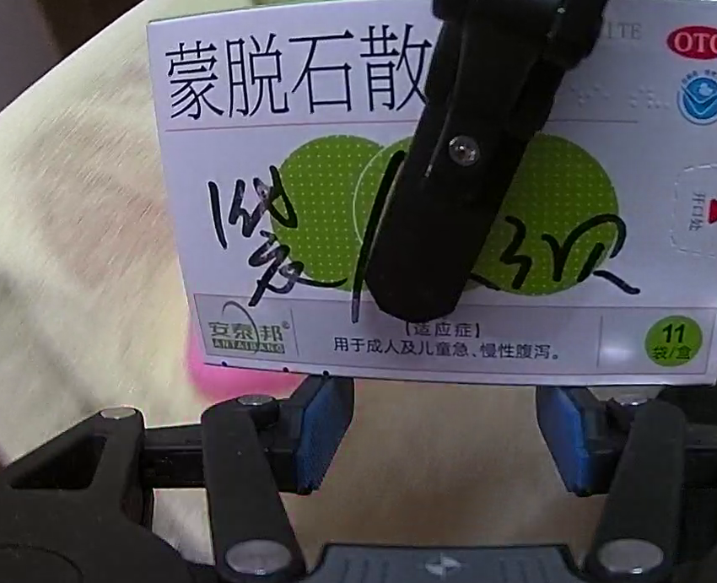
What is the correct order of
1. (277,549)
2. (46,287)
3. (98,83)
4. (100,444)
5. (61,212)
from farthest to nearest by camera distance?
(98,83)
(61,212)
(46,287)
(100,444)
(277,549)

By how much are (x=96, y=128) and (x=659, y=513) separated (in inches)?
15.32

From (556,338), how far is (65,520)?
0.087 meters

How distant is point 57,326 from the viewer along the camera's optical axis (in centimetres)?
28.4

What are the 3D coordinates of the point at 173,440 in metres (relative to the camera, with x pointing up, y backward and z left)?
(-0.026, -0.103, 0.032)

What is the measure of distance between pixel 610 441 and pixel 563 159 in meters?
0.048

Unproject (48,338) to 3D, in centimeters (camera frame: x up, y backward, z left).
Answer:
(-2.6, -28.4, 15.4)

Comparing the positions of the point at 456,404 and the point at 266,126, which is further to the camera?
the point at 456,404

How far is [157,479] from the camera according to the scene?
10.0cm

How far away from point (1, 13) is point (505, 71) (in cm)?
224.2

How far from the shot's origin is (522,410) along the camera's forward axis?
288mm

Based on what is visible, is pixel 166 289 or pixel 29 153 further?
pixel 166 289

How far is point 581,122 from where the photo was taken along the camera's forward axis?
96 mm

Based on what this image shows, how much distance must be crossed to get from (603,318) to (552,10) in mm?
58

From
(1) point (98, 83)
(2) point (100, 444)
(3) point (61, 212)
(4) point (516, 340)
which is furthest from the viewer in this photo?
(1) point (98, 83)

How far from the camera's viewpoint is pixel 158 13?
0.506 meters

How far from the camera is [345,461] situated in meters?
0.310

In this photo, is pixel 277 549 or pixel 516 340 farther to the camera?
pixel 516 340

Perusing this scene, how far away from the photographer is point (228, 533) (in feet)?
0.232

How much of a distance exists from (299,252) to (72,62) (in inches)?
14.29

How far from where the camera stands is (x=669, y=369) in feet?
0.357

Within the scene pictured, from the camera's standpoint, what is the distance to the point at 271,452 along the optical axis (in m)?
0.104

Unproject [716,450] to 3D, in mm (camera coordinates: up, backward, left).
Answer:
(-27, -85, -55)
